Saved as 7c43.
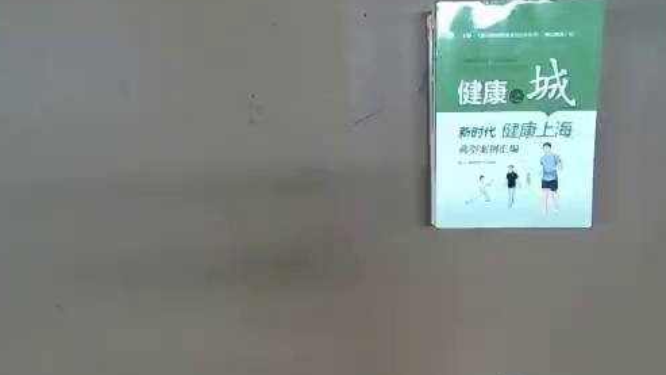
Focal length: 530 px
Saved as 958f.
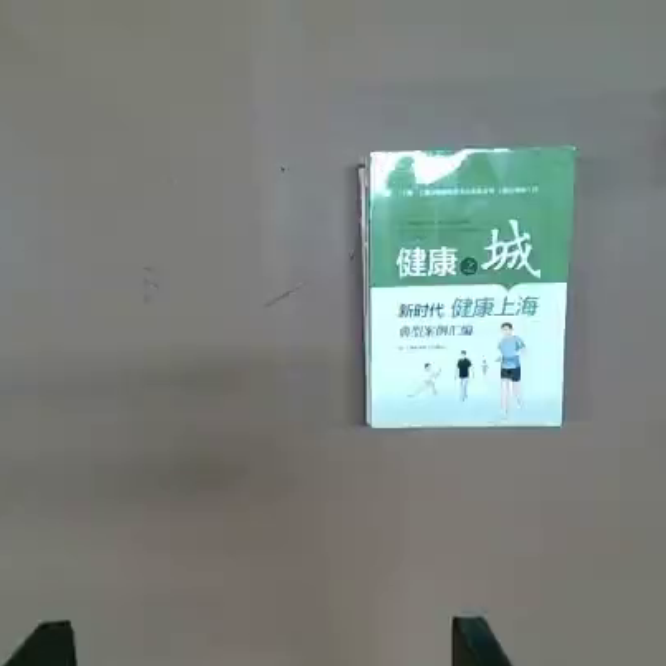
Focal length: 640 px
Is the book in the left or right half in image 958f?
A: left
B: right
B
